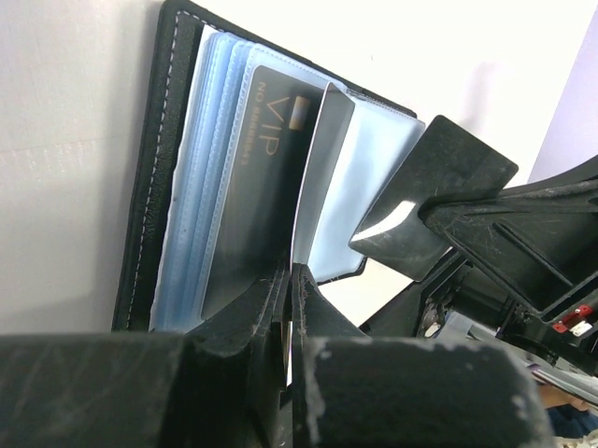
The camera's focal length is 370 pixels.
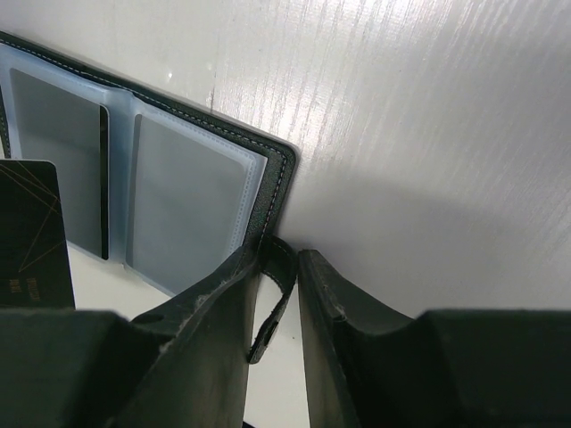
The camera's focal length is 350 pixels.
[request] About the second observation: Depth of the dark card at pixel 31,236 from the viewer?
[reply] 14.0cm
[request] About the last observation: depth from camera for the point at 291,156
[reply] 13.4cm
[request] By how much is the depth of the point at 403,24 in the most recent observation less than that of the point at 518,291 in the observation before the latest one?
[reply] 9.9cm
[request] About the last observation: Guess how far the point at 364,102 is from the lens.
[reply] 11.8cm
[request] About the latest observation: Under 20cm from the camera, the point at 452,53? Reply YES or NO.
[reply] YES
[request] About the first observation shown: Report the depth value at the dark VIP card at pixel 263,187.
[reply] 13.2cm
